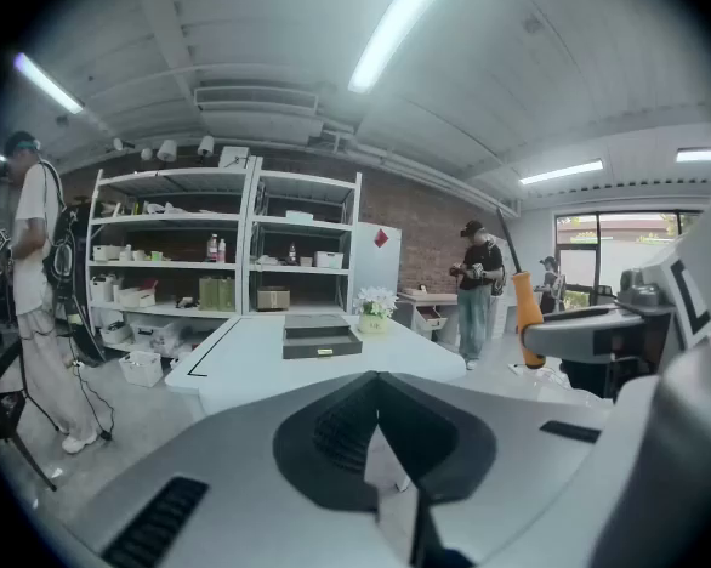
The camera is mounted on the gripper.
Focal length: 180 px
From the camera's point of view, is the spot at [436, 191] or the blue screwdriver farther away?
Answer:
not in this picture
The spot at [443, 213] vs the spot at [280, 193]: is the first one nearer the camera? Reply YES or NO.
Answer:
NO
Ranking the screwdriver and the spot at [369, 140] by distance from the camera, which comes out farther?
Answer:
spot at [369, 140]
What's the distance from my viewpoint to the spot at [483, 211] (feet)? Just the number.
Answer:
10.3
